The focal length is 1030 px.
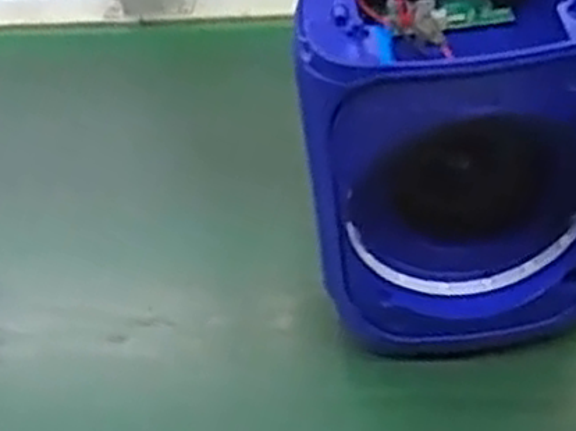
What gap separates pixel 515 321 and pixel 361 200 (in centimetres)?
13.6

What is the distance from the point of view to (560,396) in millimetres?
625

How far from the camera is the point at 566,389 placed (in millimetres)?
628

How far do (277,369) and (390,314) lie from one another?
8.4cm

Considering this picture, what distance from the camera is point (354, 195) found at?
573 mm

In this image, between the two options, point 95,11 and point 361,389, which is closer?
point 361,389

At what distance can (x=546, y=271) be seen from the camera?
0.617 metres

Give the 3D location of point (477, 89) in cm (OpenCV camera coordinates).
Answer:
(9.3, -6.2, 50.8)

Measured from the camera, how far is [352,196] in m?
0.574

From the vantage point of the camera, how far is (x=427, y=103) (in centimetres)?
51.8

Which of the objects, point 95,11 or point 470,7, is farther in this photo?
point 95,11

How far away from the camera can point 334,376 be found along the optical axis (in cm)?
64.2

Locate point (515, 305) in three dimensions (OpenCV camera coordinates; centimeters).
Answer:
(14.0, 5.5, 62.4)

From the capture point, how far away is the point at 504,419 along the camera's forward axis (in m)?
0.617

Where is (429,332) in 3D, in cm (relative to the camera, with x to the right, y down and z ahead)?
(8.8, 7.3, 63.1)

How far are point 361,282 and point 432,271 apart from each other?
0.163 feet

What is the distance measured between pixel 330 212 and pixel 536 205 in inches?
4.91

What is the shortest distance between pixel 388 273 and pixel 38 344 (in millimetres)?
243

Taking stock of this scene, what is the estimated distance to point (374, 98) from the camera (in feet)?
1.718

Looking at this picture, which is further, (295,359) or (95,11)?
(95,11)

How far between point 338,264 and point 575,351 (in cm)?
16.8
